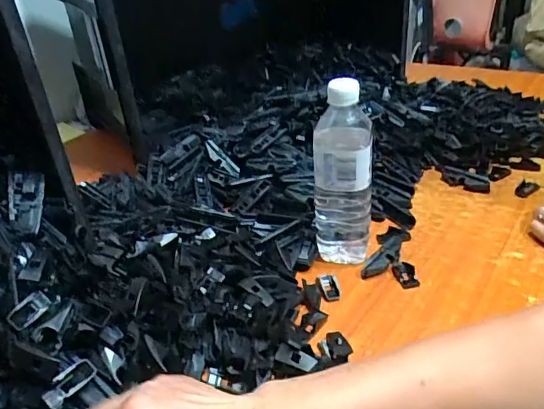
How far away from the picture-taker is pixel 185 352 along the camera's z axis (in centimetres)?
42.7

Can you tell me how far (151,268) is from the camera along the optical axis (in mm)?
491

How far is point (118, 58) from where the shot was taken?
28.31 inches

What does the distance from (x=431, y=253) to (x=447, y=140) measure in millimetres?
269

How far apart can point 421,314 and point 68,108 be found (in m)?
0.914

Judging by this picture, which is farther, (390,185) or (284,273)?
(390,185)

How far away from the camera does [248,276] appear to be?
0.514 meters

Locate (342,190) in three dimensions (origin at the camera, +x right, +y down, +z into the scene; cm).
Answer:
(7.9, -1.5, 54.3)

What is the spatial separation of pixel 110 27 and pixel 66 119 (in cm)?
48.6

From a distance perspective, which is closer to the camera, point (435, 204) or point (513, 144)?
point (435, 204)

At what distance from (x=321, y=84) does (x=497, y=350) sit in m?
0.734

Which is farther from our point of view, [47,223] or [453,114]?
[453,114]

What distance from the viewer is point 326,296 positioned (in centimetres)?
53.7

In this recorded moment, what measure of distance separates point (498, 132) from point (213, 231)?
1.754 ft

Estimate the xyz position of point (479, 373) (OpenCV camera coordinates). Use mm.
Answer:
(125, 102, 294)

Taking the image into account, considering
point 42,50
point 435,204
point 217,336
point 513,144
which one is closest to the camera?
point 217,336

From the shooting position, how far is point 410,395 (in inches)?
11.50

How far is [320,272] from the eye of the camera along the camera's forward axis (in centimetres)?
57.6

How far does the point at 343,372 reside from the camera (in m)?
0.319

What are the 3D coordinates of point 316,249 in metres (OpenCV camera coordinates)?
(0.054, 0.054, 0.589)

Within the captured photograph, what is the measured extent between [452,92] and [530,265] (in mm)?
559

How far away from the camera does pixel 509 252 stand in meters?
0.582

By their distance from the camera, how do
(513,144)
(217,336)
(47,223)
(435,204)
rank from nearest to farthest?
(217,336) → (47,223) → (435,204) → (513,144)
